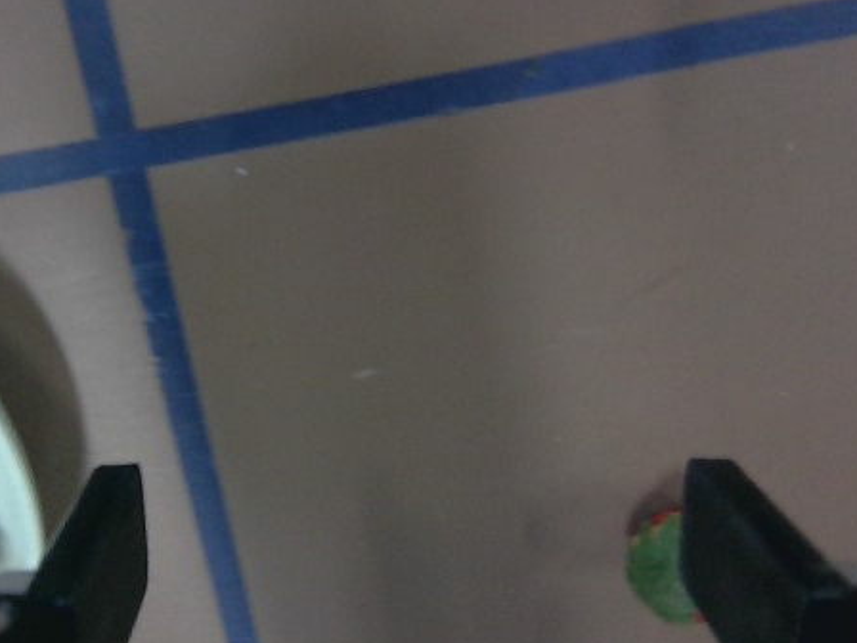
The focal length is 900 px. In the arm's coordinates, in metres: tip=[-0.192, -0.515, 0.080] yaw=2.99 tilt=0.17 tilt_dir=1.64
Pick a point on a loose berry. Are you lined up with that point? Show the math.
Loose berry: at (662, 559)
Where the gripper would land: (384, 305)
Gap right in the image: about 0.077 m
Gap up in the image: about -0.075 m
Image right, in the arm's axes = (cos(yaw), sin(yaw)) = (cos(2.99), sin(2.99)) = (-0.989, 0.151)
Image up, in the arm's axes = (-sin(yaw), cos(yaw)) = (-0.151, -0.989)
Move = gap right * image right + gap up * image up = 0.077 * (-0.989, 0.151) + (-0.075) * (-0.151, -0.989) = (-0.065, 0.086) m
Goal = tip + move = (-0.192, -0.515) + (-0.065, 0.086) = (-0.257, -0.429) m
Distance to move = sqrt((-0.065)^2 + 0.086^2) = 0.108 m
Lined up (within 0.02 m)? 0.108 >= 0.02, so no
